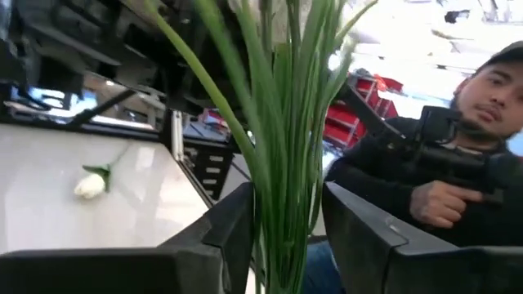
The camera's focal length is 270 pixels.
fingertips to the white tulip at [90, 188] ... 42.2 cm.
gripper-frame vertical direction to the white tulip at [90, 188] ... Down.
